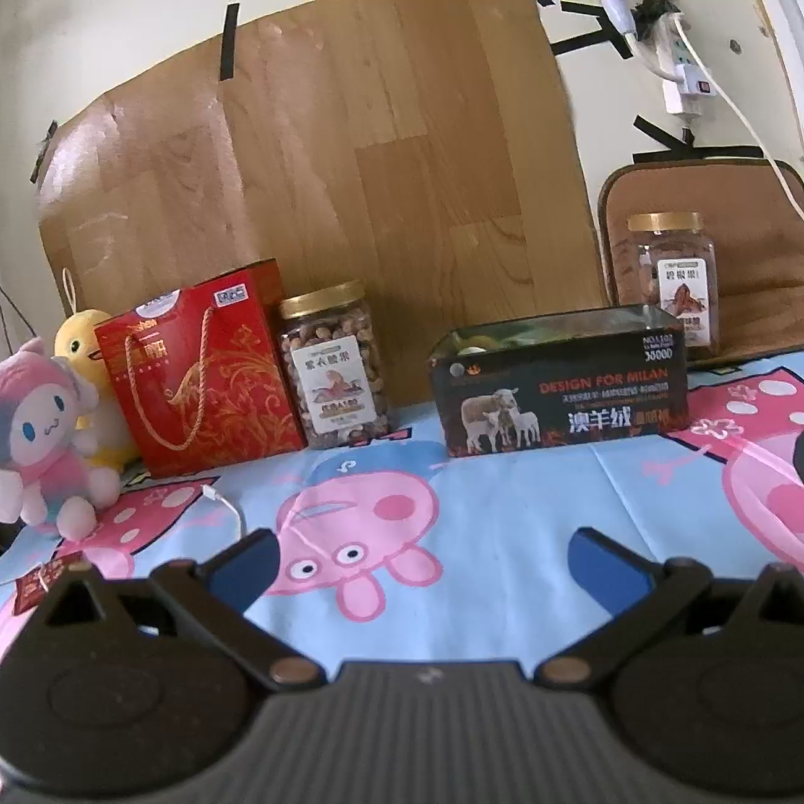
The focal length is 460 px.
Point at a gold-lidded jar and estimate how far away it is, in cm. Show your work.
Position in the image: (331, 355)
Edges: (288, 375), (379, 355)
Apparent size = √((379 - 288)² + (375 - 355)²) = 93 px
True size ≈ 9.0 cm
Distance from the camera = focal length × true size / apparent size = 460 × 9.0 / 93 = 44.5 cm
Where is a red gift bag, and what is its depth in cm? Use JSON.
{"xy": [203, 397], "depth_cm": 40.6}
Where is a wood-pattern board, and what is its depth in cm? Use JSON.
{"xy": [393, 143], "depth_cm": 46.0}
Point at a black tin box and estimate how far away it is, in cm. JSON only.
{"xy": [589, 375], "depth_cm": 32.3}
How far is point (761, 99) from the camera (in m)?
0.411
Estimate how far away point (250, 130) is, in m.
0.445
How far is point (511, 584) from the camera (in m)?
0.228
